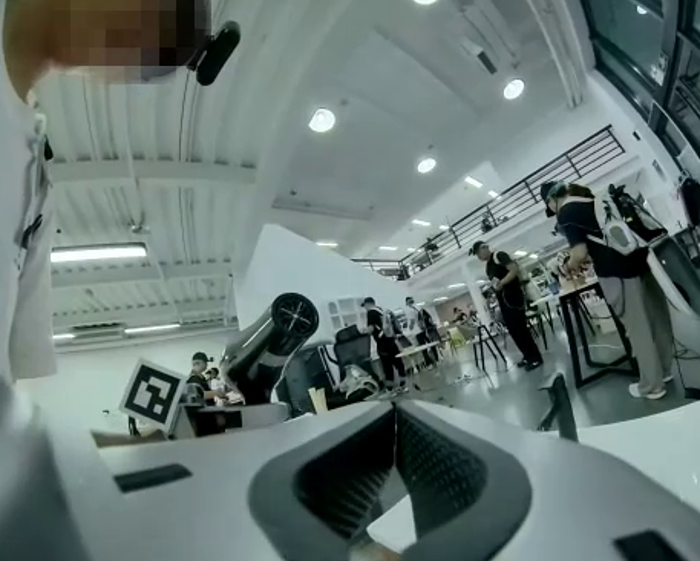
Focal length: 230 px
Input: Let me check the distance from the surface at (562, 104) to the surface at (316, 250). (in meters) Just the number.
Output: 7.206
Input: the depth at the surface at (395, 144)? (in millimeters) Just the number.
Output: 5474
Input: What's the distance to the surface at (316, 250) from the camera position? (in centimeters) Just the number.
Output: 456.2
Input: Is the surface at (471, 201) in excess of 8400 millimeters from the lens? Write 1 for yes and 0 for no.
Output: 0
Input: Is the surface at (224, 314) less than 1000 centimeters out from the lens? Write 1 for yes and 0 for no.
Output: 1
